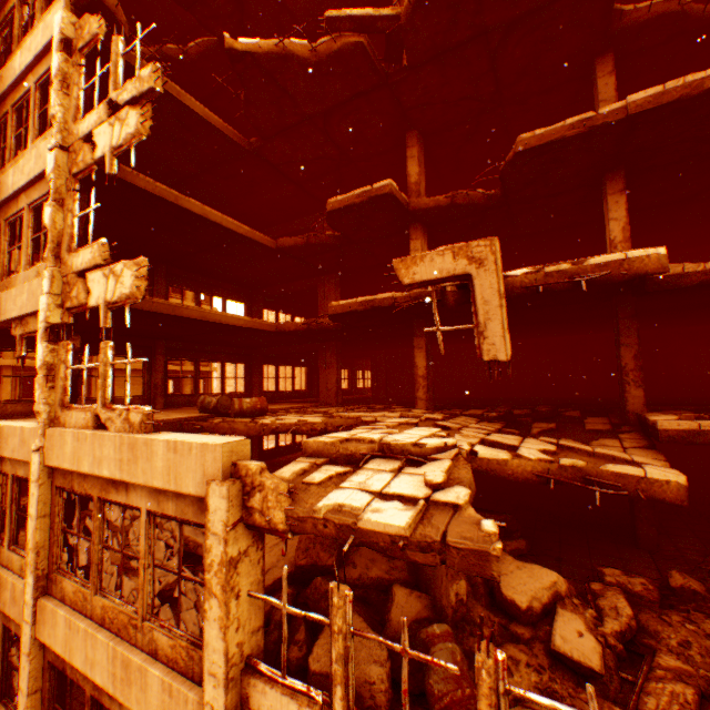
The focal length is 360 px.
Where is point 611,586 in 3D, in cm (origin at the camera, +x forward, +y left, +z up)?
(564, -408, -368)

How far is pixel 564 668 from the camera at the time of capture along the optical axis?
14.4ft

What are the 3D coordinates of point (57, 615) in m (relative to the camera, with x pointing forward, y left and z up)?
(6.02, 5.05, -4.41)

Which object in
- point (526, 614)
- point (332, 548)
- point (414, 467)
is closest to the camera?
point (414, 467)

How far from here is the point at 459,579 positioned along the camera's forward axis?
16.7 feet

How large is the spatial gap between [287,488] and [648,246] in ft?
52.6

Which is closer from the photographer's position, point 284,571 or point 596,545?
point 284,571

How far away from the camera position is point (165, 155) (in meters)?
12.1

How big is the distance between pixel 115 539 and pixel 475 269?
10.4 metres

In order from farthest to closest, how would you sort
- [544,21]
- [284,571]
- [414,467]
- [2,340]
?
[2,340] > [544,21] > [414,467] > [284,571]

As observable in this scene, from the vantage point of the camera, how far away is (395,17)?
26.7 feet

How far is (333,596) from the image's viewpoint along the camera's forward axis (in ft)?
11.7

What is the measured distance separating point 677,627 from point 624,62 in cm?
1213

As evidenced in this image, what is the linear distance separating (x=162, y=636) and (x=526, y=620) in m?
5.01

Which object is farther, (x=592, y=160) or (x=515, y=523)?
(x=592, y=160)

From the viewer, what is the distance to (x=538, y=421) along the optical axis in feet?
30.6

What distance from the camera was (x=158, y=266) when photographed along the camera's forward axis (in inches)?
542

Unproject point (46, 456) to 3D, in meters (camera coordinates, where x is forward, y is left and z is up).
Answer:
(6.60, 5.75, -1.89)

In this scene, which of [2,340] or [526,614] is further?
[2,340]

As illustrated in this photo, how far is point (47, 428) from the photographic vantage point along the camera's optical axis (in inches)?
262

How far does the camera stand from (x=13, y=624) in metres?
7.13

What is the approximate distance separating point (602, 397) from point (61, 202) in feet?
59.0

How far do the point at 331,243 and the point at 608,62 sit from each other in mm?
8566
